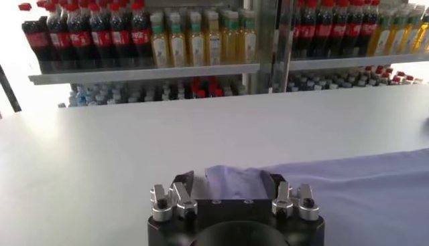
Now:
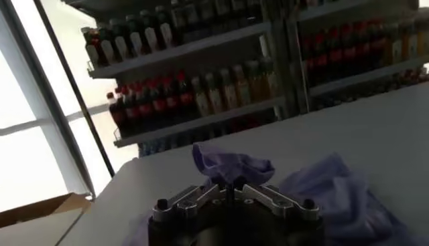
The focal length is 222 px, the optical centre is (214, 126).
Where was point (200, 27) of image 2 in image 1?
out of view
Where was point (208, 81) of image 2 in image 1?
[172, 23]
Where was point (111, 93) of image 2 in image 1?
[28, 5]
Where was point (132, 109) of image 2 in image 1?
[59, 36]
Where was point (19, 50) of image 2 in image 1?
out of view
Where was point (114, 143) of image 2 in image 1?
[30, 77]
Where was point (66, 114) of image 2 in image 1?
out of view
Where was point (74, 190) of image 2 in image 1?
out of view
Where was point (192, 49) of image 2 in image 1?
out of view
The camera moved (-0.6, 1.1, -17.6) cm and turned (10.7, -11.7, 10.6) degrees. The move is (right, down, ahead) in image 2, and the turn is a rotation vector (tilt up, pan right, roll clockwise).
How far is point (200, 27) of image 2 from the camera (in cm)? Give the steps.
Same point in image 1: out of view, so can't triangulate
Estimated depth ≈ 104.9 cm
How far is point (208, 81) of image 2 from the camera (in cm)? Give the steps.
Same point in image 1: (172, 23)
Lens distortion: small
Without the rotation = (172, 23) rotated by (-10.7, 11.7, -10.6) degrees = (206, 76)
Parallax in y = 76 - 81 = -5 px, too small to triangulate
Estimated depth ≈ 109.1 cm
